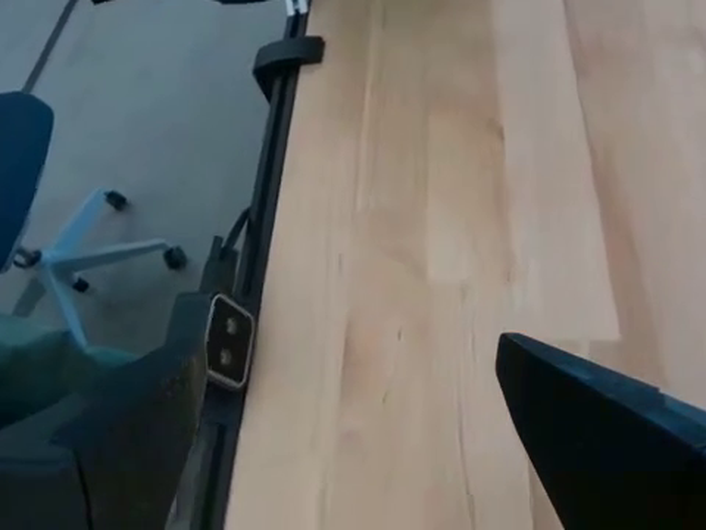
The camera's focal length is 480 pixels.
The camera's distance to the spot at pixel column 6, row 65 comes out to 86.5 inches.
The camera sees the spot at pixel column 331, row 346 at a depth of 10.6 inches.
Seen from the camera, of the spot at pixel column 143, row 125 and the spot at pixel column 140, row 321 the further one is the spot at pixel column 143, row 125.
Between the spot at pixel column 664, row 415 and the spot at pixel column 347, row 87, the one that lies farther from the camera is the spot at pixel column 347, row 87.
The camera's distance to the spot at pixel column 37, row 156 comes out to 40.4 inches.
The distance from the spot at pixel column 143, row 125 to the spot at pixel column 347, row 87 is 62.5 inches.
